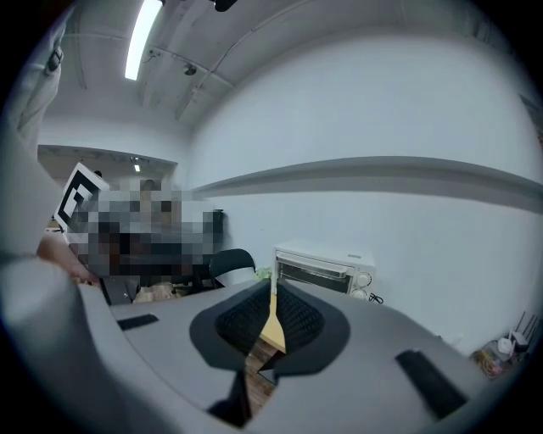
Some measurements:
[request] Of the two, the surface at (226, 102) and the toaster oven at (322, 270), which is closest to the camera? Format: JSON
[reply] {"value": "toaster oven at (322, 270)"}
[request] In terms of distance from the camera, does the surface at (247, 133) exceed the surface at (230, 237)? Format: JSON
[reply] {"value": false}
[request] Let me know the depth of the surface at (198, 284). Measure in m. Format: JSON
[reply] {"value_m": 1.22}
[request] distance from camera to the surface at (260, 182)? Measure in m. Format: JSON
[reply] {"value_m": 1.27}
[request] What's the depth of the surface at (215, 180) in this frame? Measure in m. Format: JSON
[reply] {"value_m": 1.56}
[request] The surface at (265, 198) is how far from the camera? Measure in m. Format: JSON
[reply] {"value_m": 1.23}
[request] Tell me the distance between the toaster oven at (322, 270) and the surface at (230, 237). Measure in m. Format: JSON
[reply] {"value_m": 1.37}
